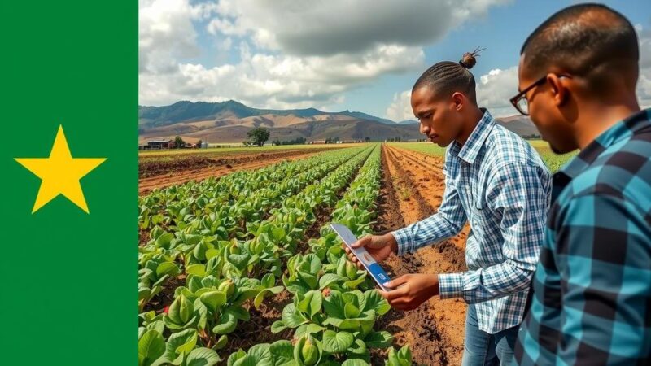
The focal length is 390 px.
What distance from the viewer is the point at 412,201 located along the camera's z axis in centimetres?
1170

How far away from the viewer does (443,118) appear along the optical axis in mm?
1966

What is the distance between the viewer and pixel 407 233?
2486 mm

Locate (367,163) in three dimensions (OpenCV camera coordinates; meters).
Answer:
(2.53, -1.15, 23.62)

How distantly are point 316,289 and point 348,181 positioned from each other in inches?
435

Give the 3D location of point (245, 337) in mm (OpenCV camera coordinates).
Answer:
(-773, 1495, 3773)

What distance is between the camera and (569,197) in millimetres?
872

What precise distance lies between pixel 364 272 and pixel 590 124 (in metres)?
3.09

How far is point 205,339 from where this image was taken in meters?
3.48

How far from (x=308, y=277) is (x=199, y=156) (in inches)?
1315

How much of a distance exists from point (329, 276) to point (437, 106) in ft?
7.30

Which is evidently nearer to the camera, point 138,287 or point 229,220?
point 138,287

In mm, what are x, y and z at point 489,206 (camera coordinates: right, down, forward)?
(744, 105, 1776)

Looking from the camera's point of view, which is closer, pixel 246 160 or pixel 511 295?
pixel 511 295

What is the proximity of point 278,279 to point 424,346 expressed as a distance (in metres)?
2.04

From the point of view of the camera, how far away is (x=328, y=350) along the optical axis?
2660 mm

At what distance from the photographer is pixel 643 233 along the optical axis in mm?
779

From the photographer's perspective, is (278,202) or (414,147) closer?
(278,202)

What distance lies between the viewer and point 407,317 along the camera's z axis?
4.15m

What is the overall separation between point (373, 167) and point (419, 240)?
15604 millimetres

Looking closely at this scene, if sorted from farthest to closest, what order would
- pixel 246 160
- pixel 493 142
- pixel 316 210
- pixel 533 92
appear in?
pixel 246 160, pixel 316 210, pixel 493 142, pixel 533 92

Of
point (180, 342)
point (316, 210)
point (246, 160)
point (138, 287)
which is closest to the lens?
point (180, 342)

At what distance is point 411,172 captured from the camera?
72.0 feet
